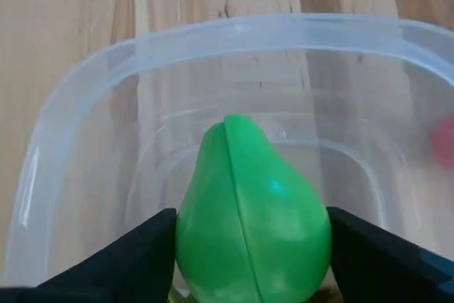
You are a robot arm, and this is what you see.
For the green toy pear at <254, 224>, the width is 44 mm.
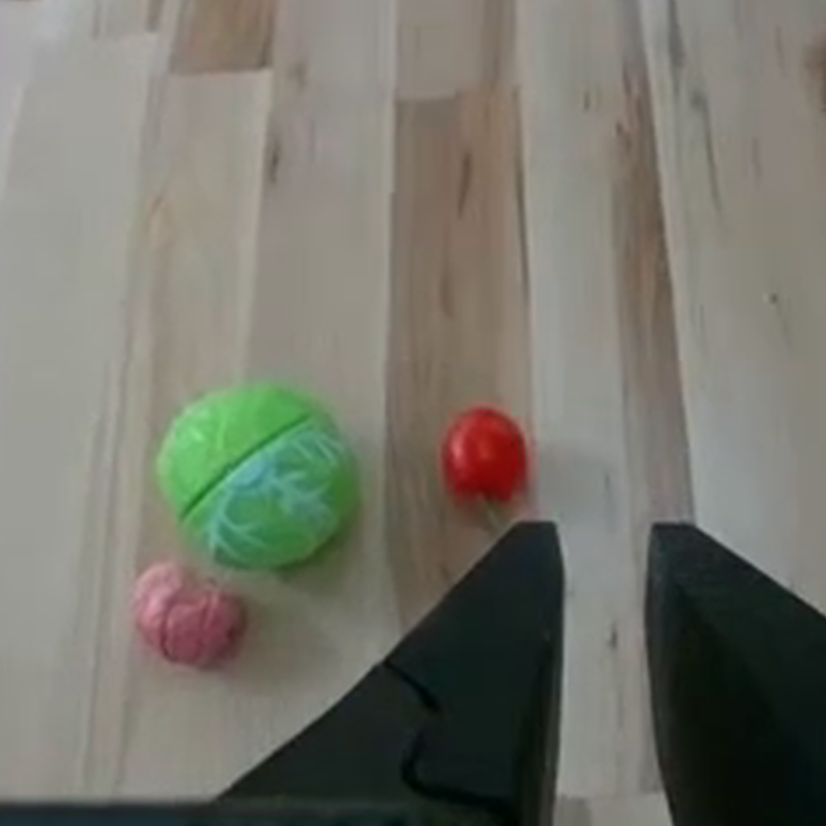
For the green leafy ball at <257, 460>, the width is 45 mm.
